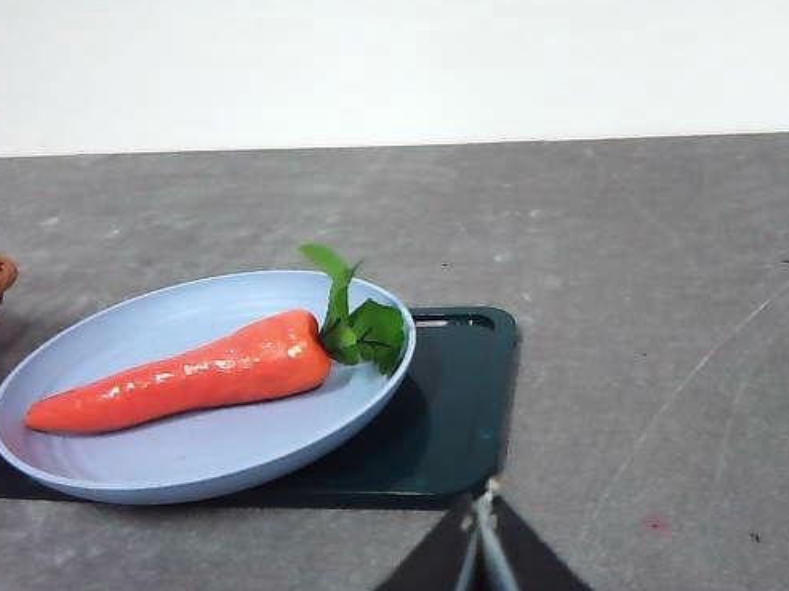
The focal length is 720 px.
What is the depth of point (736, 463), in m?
0.309
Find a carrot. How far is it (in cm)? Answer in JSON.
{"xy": [269, 359], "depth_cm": 34.1}
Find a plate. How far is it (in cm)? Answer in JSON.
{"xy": [199, 455], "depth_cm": 32.6}
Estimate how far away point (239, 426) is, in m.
0.341
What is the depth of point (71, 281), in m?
0.518
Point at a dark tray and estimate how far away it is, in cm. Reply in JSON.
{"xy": [432, 447], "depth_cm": 32.5}
